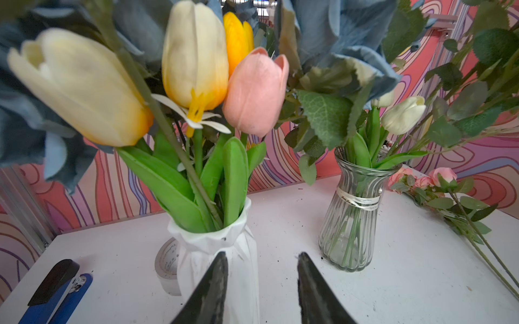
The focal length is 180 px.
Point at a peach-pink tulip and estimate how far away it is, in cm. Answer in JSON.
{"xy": [256, 88], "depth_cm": 9.3}
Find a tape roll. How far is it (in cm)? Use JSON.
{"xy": [166, 260], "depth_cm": 34.3}
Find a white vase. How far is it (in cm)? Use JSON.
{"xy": [233, 240], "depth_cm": 14.4}
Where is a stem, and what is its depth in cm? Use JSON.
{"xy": [100, 11], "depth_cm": 5.7}
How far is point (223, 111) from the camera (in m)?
0.104
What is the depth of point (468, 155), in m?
0.604
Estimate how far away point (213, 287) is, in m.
0.071
